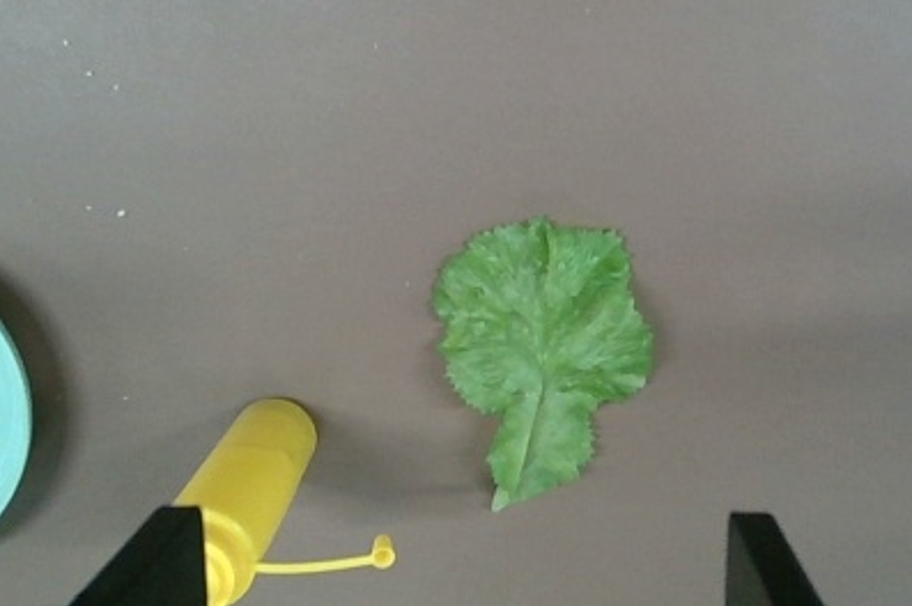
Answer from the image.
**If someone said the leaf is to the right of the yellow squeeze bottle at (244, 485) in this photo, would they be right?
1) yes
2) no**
1) yes

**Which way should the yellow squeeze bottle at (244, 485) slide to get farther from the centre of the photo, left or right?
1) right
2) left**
2) left

